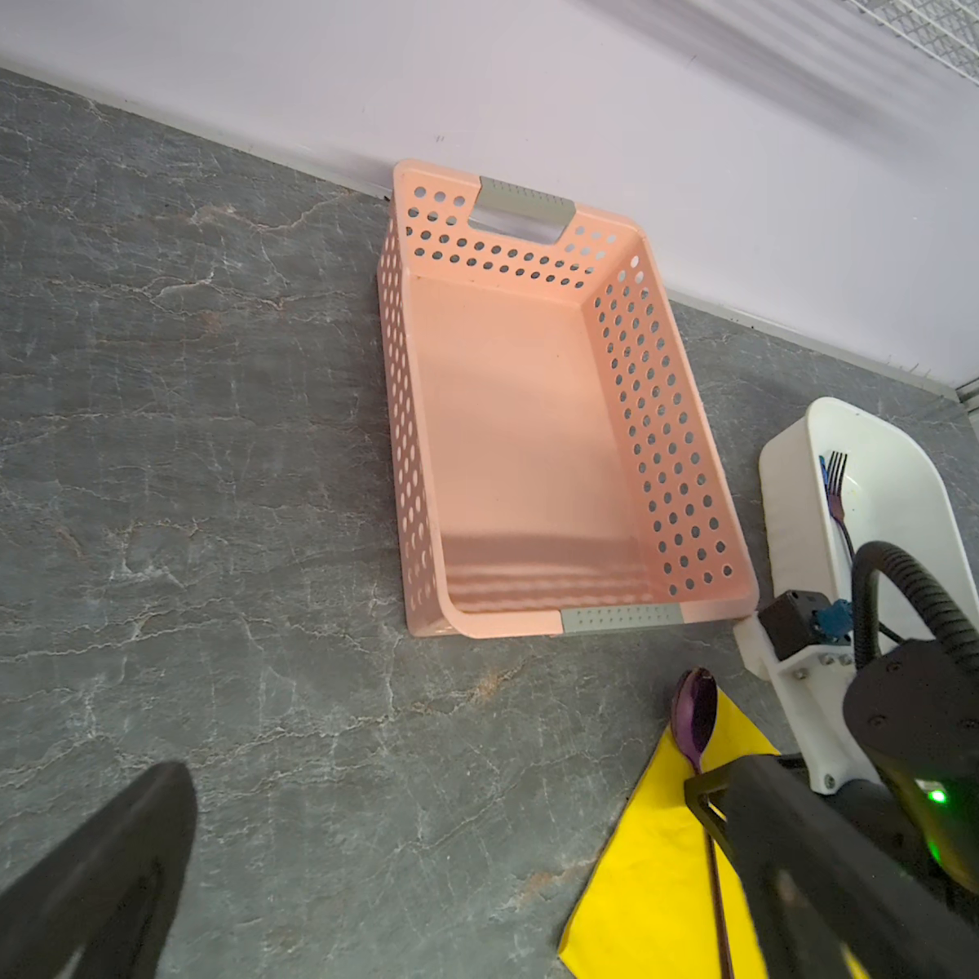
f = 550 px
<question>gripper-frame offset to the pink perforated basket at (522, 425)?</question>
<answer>Right by 6.1 centimetres, down by 6.4 centimetres, forward by 33.1 centimetres</answer>
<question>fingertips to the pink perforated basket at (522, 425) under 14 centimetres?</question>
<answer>No</answer>
